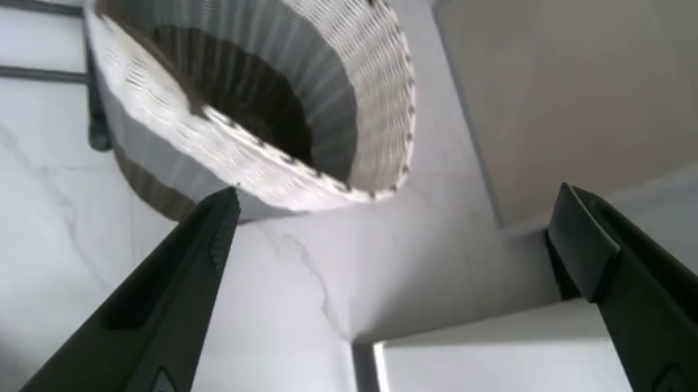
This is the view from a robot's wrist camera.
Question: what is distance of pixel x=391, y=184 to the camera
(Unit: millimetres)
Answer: Looks like 538 mm.

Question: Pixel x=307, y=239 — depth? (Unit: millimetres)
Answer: Roughly 950 mm from the viewpoint.

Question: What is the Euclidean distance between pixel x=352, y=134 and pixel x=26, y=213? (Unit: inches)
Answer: Roughly 22.3 in.

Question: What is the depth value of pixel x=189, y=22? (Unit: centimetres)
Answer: The depth is 77.5 cm.

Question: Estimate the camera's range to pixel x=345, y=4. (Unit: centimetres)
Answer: It's about 65.4 cm away.

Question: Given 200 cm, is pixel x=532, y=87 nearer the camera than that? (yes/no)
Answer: Yes.

